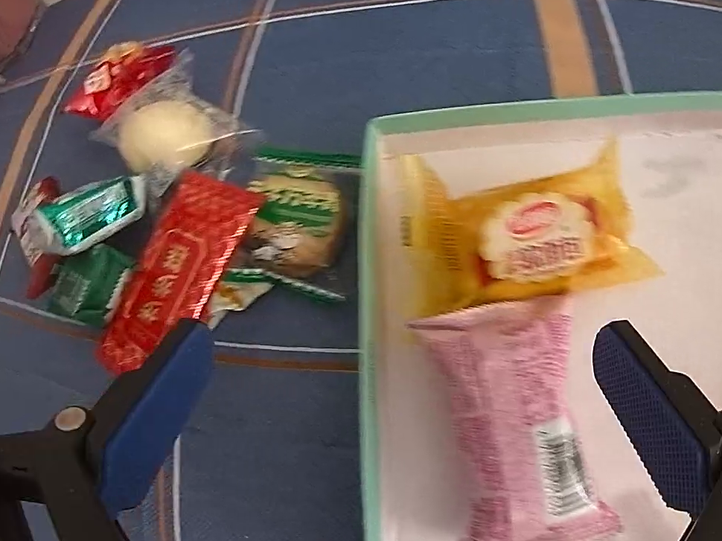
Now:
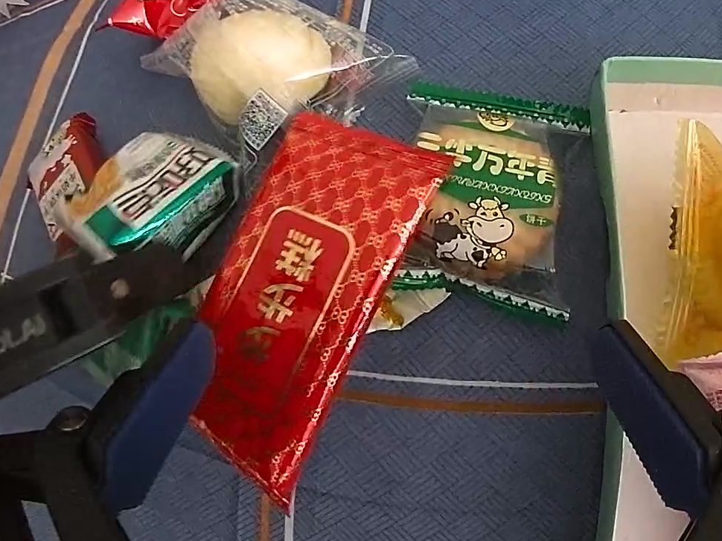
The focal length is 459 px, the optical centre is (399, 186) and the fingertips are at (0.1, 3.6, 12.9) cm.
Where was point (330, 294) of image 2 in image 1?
[189, 279]
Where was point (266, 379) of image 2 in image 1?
[154, 333]
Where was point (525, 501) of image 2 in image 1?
[327, 435]
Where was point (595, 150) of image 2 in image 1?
[363, 184]
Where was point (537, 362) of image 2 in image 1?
[332, 333]
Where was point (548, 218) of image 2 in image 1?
[328, 232]
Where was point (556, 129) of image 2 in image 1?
[342, 172]
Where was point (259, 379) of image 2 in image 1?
[150, 334]
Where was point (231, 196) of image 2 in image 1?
[143, 225]
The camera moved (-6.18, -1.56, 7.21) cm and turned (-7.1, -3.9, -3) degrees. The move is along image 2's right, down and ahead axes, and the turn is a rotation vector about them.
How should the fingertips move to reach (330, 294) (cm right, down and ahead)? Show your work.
Match in image 1: (189, 279)
Lens distortion: too large to triangulate
Depth by eye ≈ 11.8 cm
Right of the camera = (x - centre x) × depth / focal length = (330 - 399) × 11.8 / 459 = -1.8 cm
Down from the camera = (y - centre y) × depth / focal length = (294 - 186) × 11.8 / 459 = 2.8 cm
From the fingertips = (right, down, depth) - fingertips = (-1.8, 2.8, 11.8) - (0.1, 3.6, 12.9) = (-1.9, -0.8, -1.1) cm
Is that point where the fingertips would close? maybe
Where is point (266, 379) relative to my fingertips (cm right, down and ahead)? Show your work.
Match in image 1: (154, 333)
Lens distortion: too large to triangulate
Depth by eye ≈ 11.4 cm
Right of the camera ≈ -3.6 cm
Down from the camera ≈ 5.3 cm
From the fingertips = (right, down, depth) - fingertips = (-3.6, 5.3, 11.4) - (0.1, 3.6, 12.9) = (-3.7, 1.7, -1.5) cm
Is that point where the fingertips would close? maybe
